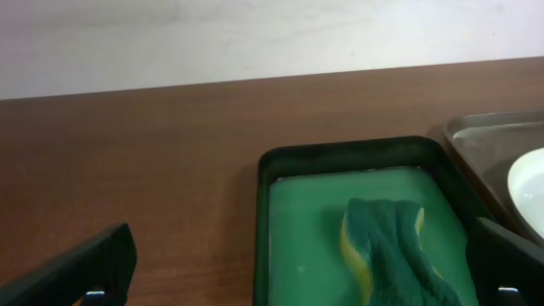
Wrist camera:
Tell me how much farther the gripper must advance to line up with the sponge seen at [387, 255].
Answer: 110 mm.
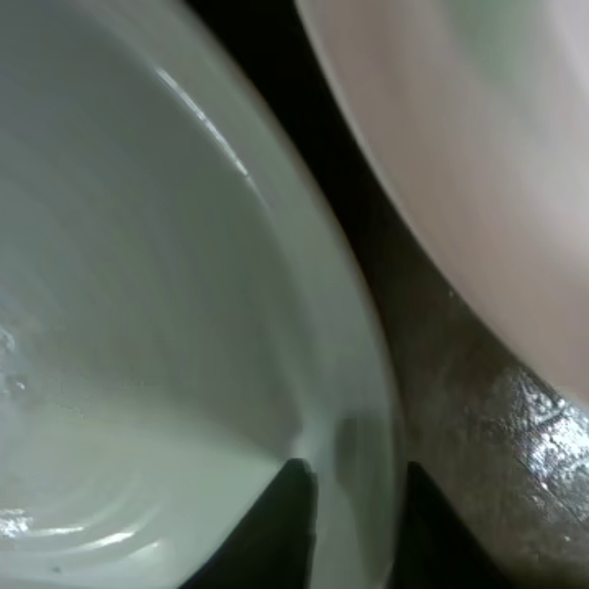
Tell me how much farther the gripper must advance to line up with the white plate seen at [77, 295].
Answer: 9 mm.
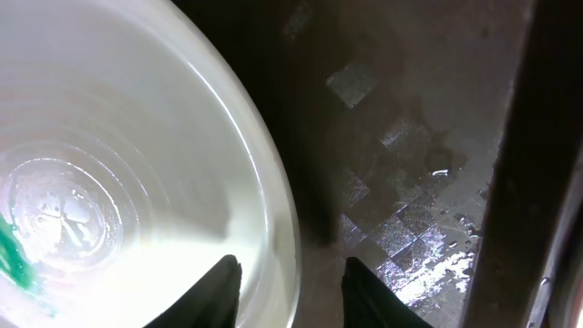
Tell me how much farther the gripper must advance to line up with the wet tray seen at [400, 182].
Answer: 18 mm.
